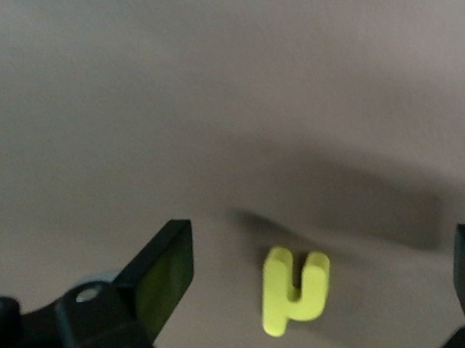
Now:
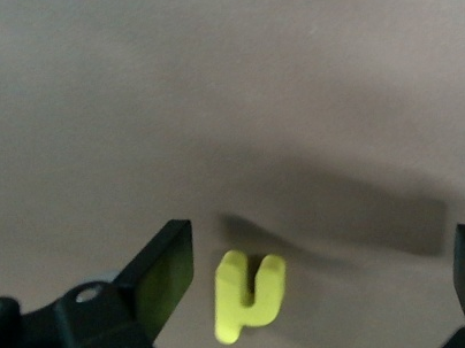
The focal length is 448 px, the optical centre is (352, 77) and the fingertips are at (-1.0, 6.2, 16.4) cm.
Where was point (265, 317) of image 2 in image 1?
[311, 312]
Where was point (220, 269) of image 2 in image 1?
[267, 264]
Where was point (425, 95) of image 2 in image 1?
out of view
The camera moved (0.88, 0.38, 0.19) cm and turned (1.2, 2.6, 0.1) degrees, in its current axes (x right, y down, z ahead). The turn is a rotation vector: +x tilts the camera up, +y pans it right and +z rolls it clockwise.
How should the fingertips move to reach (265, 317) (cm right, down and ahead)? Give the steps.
Match in image 1: (311, 312)
Lens distortion: small
Without the rotation = (311, 312) rotated by (-1.2, -2.6, -0.1) degrees = (290, 325)
Shift in x = 290 - 265 = 25 px
Pixels from centre = 290 - 352 = -62 px
Depth = (focal length · move right - pixels from centre · move ahead) / shift = (448 · 0.88 - (-62) · 0.19) / 25 = (394.24 - (-11.78)) / 25 = 406.02 / 25 = 16.2 cm
Right of the camera = (x - centre x) · depth / focal length = (265 - 352) · 16.2 / 448 = -3.1 cm
Down from the camera = (y - centre y) · depth / focal length = (317 - 77) · 16.2 / 448 = 8.7 cm
From the fingertips = (right, down, depth) - fingertips = (-3.1, 8.7, 16.2) - (-1.0, 6.2, 16.4) = (-2.1, 2.5, -0.2) cm
Between the fingers? no
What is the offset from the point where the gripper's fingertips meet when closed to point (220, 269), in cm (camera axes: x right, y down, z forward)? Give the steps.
Match in image 1: (267, 264)
Lens distortion: small
Without the rotation = (267, 264) rotated by (-1.2, -2.6, -0.1) degrees = (245, 277)
Shift in x = 245 - 220 = 25 px
Pixels from centre = 245 - 352 = -107 px
Depth = (focal length · move right - pixels from centre · move ahead) / shift = (448 · 0.88 - (-107) · 0.19) / 25 = (394.24 - (-20.33)) / 25 = 414.57 / 25 = 16.6 cm
Right of the camera = (x - centre x) · depth / focal length = (220 - 352) · 16.6 / 448 = -4.9 cm
Down from the camera = (y - centre y) · depth / focal length = (269 - 77) · 16.6 / 448 = 7.1 cm
From the fingertips = (right, down, depth) - fingertips = (-4.9, 7.1, 16.6) - (-1.0, 6.2, 16.4) = (-3.9, 0.9, 0.2) cm
Between the fingers? maybe
